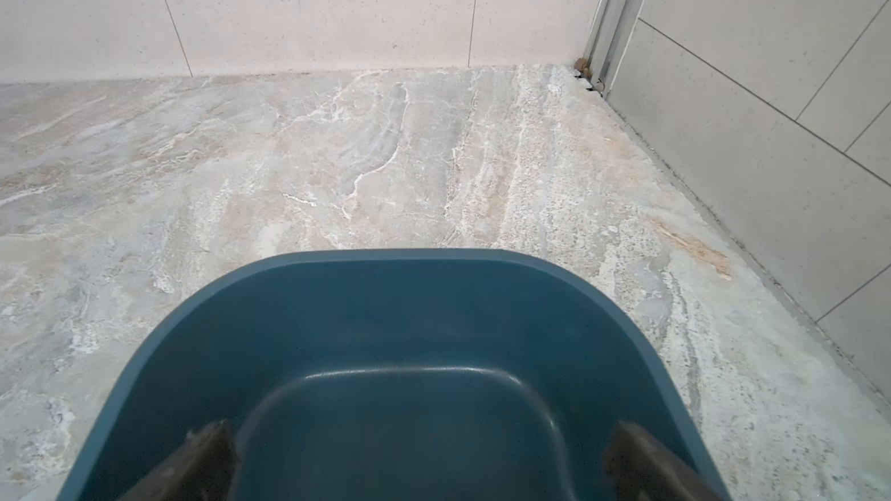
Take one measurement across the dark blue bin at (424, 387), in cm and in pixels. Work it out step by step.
Real size ≈ 16.7 cm
Opposite edges: (110, 395), (678, 395)
Size in the image = 678 - 110 = 568 px
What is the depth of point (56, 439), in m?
0.162
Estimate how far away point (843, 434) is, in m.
0.174
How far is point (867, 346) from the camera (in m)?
0.237
